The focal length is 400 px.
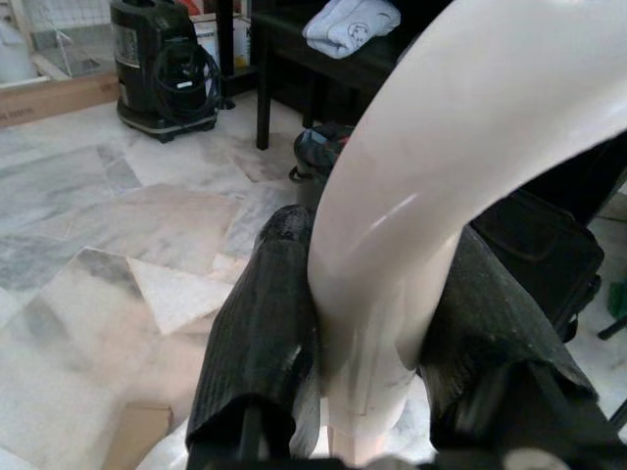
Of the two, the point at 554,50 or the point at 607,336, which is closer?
the point at 554,50

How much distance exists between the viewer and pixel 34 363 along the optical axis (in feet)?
2.64

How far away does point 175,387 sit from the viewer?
80.4 cm

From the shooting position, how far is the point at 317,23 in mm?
1037

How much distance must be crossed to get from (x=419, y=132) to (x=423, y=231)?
0.02m

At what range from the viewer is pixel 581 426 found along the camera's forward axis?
0.241 ft

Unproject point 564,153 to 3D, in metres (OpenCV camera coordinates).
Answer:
(0.047, -0.014, 0.074)

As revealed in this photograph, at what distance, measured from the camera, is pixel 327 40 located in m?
1.05

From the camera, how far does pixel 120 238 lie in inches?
42.30

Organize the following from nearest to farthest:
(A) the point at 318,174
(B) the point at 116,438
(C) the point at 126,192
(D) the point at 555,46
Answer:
(D) the point at 555,46 < (B) the point at 116,438 < (A) the point at 318,174 < (C) the point at 126,192

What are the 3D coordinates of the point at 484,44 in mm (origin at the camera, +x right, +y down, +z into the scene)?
(30, -32, 69)

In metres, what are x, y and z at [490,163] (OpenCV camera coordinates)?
(0.032, -0.012, 0.072)

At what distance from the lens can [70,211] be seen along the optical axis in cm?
112.5

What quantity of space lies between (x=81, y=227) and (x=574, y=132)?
1.22 metres

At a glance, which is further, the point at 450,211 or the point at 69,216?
the point at 69,216

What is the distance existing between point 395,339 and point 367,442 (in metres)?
0.05

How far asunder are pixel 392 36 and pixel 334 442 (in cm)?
113.5

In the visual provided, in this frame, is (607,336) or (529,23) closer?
(529,23)

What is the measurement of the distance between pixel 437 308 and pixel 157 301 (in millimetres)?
974

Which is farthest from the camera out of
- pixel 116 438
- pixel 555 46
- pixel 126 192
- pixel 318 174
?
pixel 126 192

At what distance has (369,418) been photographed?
0.293ft

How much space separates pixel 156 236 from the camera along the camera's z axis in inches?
43.06

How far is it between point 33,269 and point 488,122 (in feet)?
3.78
